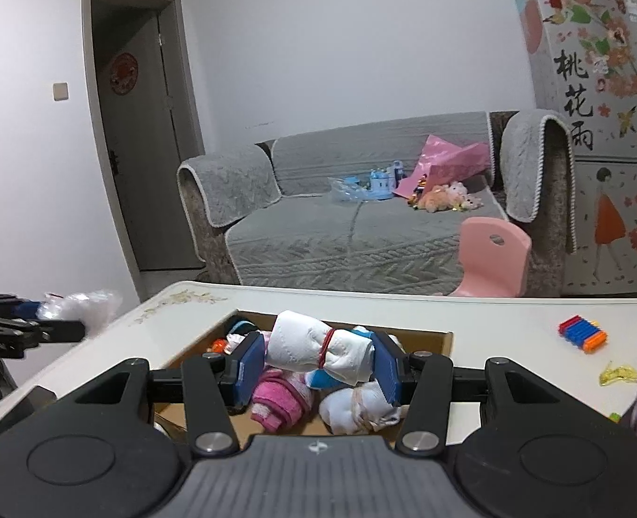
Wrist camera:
nearer item, point x=232, y=25 vs the white cloth roll at pixel x=315, y=351:
The white cloth roll at pixel x=315, y=351
nearer item, point x=226, y=118 vs point x=231, y=254:
Point x=231, y=254
nearer item, point x=74, y=54 vs point x=285, y=394:
Point x=285, y=394
camera-to-point x=305, y=222 distance:
1.4m
camera range to point x=195, y=207:
1.5m
point-to-point distance point x=305, y=222–the white cloth roll at pixel x=315, y=351:
1.3m
